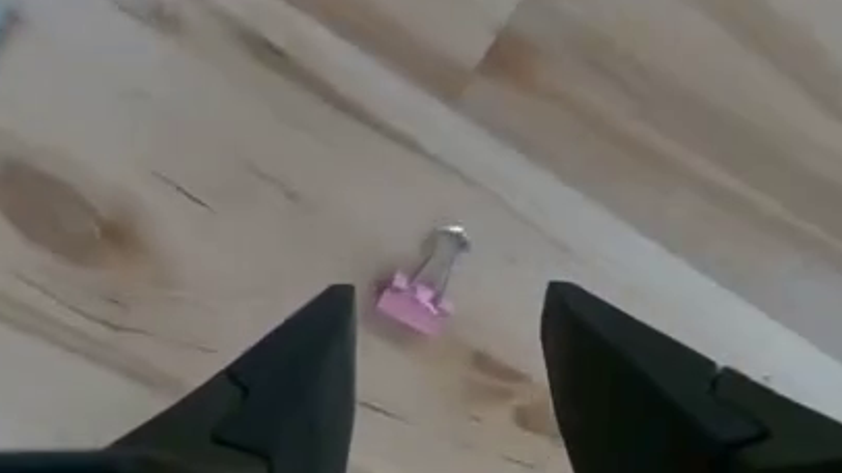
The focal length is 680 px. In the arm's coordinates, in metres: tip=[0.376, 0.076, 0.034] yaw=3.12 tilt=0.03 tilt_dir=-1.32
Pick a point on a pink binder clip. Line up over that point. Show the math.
Pink binder clip: at (413, 301)
Going straight down, the gripper lands at: (447, 218)
Error right in the picture ~ -0.008 m
Error up in the picture ~ -0.020 m
Picture right, in the arm's axes = (cos(yaw), sin(yaw)) = (cos(3.12), sin(3.12)) = (-1.000, 0.022)
Picture up, in the arm's axes = (-sin(yaw), cos(yaw)) = (-0.022, -1.000)
Move = error right * picture right + error up * picture up = -0.008 * (-1.000, 0.022) + (-0.020) * (-0.022, -1.000) = (0.008, 0.020) m
New position = tip + move = (0.376, 0.076) + (0.008, 0.020) = (0.384, 0.096) m
Length of the move = sqrt(0.008**2 + 0.020**2) = 0.022 m
Lined up already (within 0.02 m)? 0.022 >= 0.02, so no
